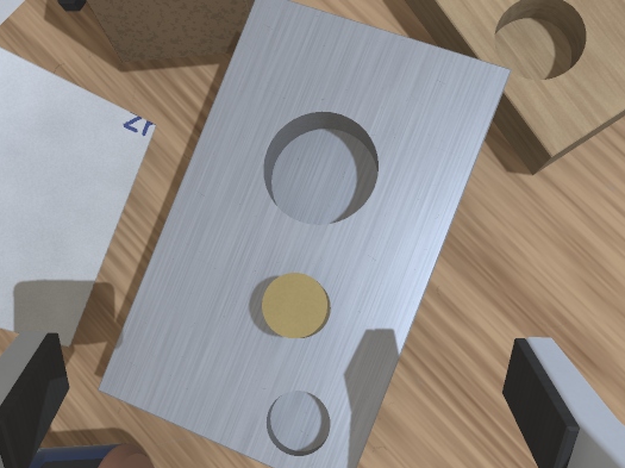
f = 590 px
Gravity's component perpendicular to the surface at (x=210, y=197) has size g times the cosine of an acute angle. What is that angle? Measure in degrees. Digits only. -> 0
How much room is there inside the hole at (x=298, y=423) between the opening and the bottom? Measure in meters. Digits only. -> 0.008
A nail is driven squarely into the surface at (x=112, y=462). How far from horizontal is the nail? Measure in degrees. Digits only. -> 14
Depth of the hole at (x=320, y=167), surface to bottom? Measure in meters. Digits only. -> 0.017
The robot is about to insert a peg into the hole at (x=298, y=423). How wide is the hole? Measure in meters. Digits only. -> 0.022
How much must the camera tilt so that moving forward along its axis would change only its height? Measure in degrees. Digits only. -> 11
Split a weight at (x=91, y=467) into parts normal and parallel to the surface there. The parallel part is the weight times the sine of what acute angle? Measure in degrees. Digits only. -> 62
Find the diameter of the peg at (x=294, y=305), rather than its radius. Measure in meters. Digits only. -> 0.021
